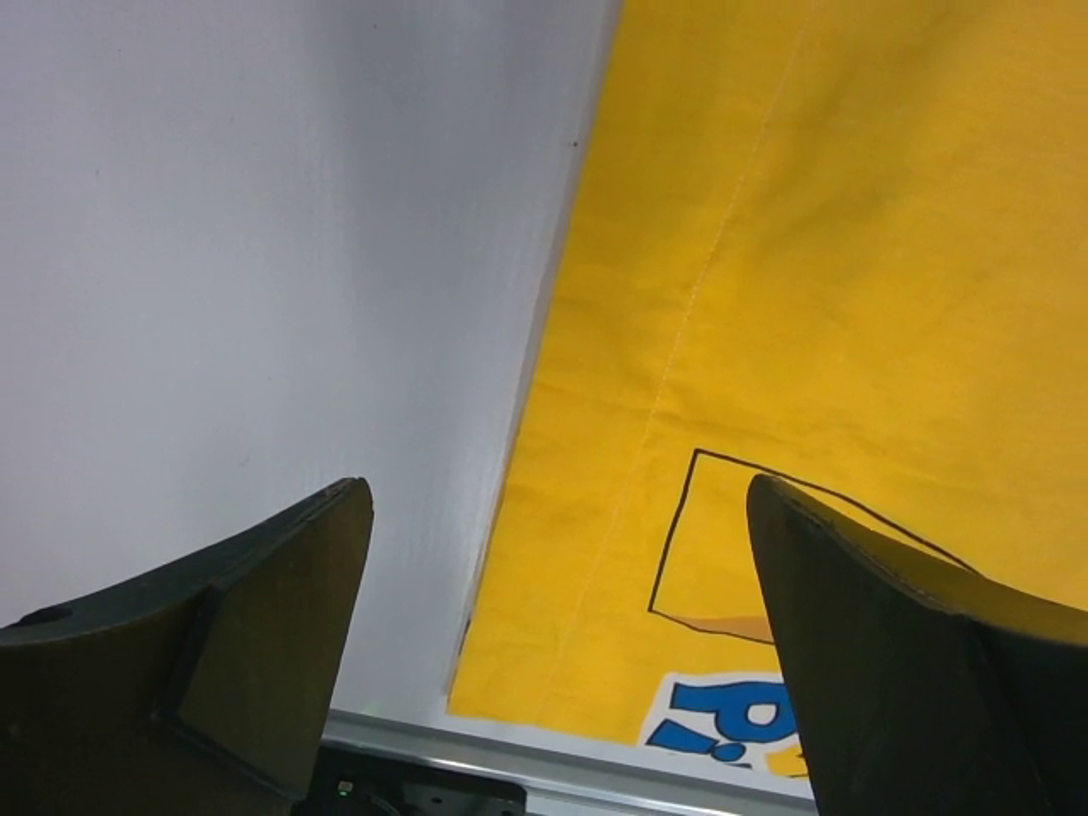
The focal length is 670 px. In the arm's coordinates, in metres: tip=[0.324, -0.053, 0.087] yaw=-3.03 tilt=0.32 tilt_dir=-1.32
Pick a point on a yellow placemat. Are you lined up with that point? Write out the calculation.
Yellow placemat: at (821, 284)
Where the gripper would land: (569, 352)
Error right in the picture ≈ 0.073 m
Error up in the picture ≈ 0.024 m
Picture right, in the arm's axes = (cos(yaw), sin(yaw)) = (cos(-3.03), sin(-3.03)) = (-0.994, -0.111)
Picture up, in the arm's axes = (-sin(yaw), cos(yaw)) = (0.111, -0.994)
Move = error right * picture right + error up * picture up = 0.073 * (-0.994, -0.111) + 0.024 * (0.111, -0.994) = (-0.070, -0.032) m
New position = tip + move = (0.324, -0.053) + (-0.070, -0.032) = (0.254, -0.085) m
Length of the move = sqrt((-0.070)^2 + (-0.032)^2) = 0.077 m
Lined up (within 0.02 m)? 0.077 >= 0.02, so no
